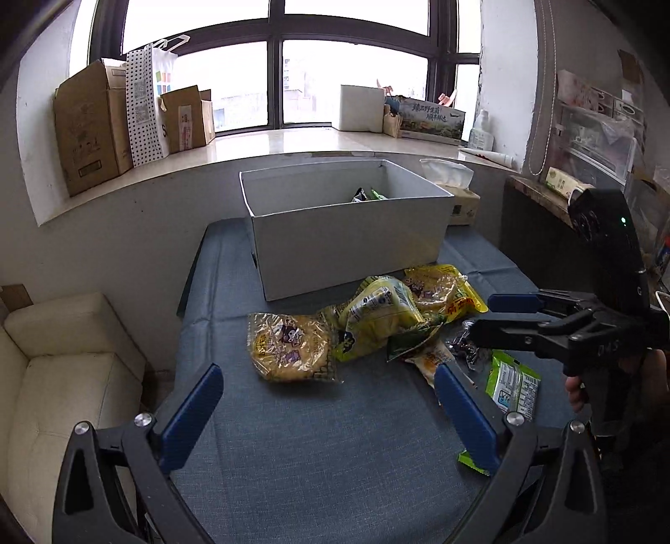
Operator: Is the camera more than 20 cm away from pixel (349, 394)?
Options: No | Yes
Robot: Yes
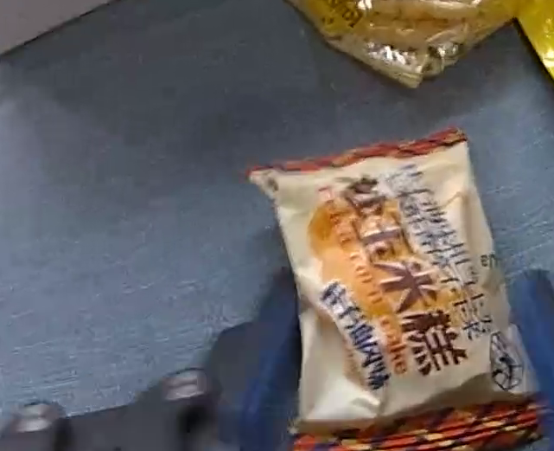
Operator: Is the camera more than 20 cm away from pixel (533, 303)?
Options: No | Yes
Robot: No
